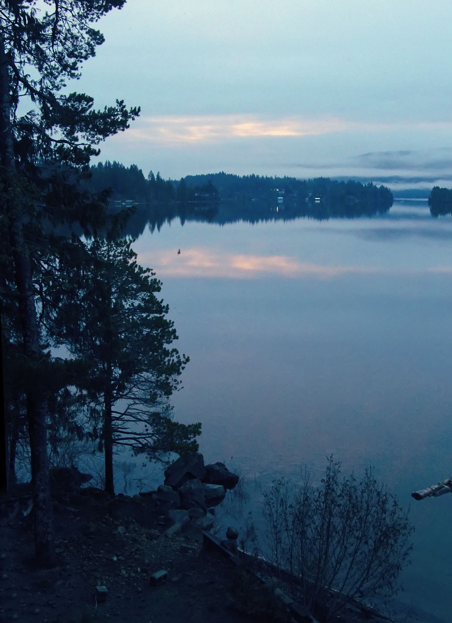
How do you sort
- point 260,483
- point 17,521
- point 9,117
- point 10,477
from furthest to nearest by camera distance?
point 260,483
point 10,477
point 17,521
point 9,117

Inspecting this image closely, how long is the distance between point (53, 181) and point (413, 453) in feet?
41.8

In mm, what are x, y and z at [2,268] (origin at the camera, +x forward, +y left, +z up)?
(8938, 3197, 616)

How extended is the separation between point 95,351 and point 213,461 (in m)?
6.05

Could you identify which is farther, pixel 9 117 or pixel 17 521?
pixel 17 521

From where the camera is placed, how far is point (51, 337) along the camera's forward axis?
38.1 feet

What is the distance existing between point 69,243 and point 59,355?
15.4 meters

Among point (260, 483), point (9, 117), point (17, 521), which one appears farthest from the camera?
point (260, 483)

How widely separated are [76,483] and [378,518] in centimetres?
704

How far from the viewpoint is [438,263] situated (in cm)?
5491

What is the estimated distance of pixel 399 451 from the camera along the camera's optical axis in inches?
696

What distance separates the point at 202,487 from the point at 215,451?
262 cm

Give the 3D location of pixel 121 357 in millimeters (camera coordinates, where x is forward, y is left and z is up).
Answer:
(13633, 2274, -993)

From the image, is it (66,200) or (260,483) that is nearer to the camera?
(66,200)

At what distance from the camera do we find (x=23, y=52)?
29.5ft

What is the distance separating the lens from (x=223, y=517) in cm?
1515

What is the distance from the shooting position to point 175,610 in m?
8.82

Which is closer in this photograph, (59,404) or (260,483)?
(59,404)

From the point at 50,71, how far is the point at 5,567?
735 cm

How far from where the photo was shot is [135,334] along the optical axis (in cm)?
1466

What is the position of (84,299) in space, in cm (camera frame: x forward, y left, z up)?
(1021, 232, 20)

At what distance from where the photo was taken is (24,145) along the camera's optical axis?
9195 mm

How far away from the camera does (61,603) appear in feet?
27.7
